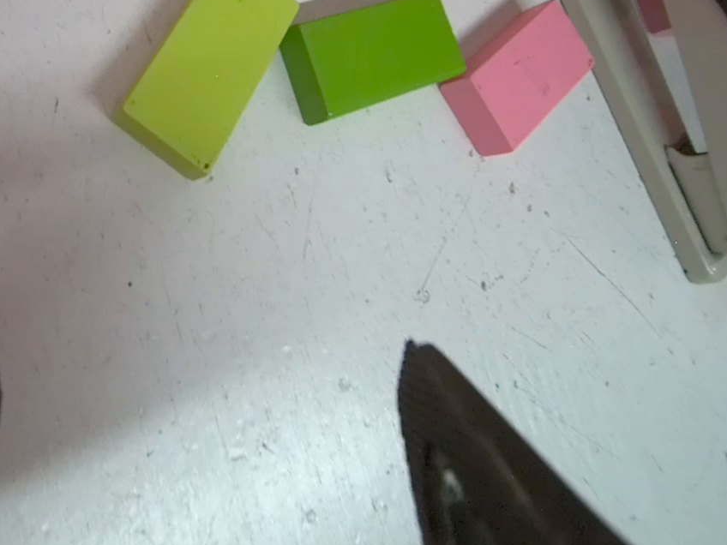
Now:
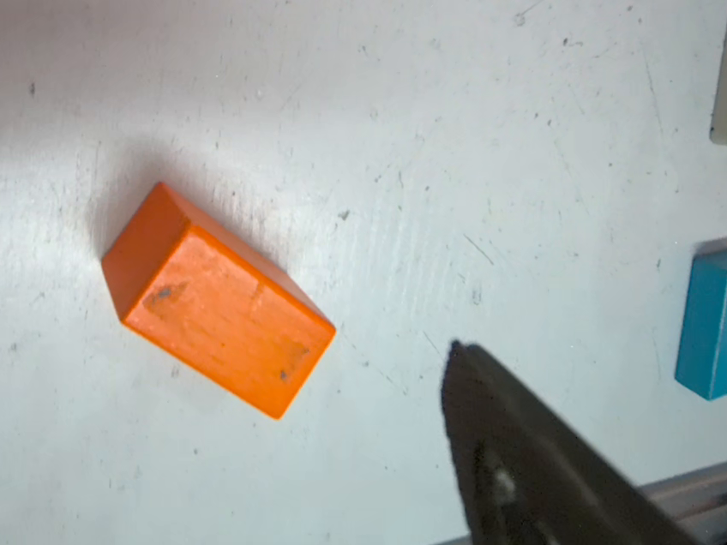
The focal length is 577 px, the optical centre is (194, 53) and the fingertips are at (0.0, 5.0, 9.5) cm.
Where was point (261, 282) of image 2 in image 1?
out of view
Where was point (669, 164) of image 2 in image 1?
[666, 338]
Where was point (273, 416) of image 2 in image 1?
out of view
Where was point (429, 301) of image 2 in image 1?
out of view
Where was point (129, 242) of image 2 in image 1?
out of view
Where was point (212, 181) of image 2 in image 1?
out of view
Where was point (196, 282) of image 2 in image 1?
out of view
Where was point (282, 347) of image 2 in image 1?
out of view
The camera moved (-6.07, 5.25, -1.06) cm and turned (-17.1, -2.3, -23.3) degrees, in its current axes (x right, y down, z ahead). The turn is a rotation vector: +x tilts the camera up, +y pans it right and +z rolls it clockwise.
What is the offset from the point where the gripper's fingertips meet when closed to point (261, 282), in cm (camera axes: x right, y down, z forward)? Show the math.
Match in image 1: out of view, so can't triangulate
Estimated depth: about 15.4 cm
Right of the camera: about 1.8 cm
Down from the camera: about 5.7 cm
From the fingertips = (right, down, depth) - fingertips = (1.8, 5.7, 15.4) - (0.0, 5.0, 9.5) = (1.8, 0.7, 5.9) cm
Between the fingers? no
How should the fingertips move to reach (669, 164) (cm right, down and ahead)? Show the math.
Match in image 1: (666, 338)
Lens distortion: small
With the camera's turn undone = (666, 338) rotated by (17.1, 2.3, 23.3) degrees = (534, 300)
Parallax in y = 300 - 164 = 136 px
Pixels from centre = 300 - 53 = 247 px
Depth = (focal length * move down - pixels from centre * move ahead) / parallax = (577 * 5.25 - 247 * (-1.06)) / 136 = (3029.25 - (-261.82)) / 136 = 3291.07 / 136 = 24.2 cm
Right of the camera: about 20.0 cm
Down from the camera: about 4.4 cm
From the fingertips = (right, down, depth) - fingertips = (20.0, 4.4, 24.2) - (0.0, 5.0, 9.5) = (20.0, -0.6, 14.7) cm
Between the fingers? no
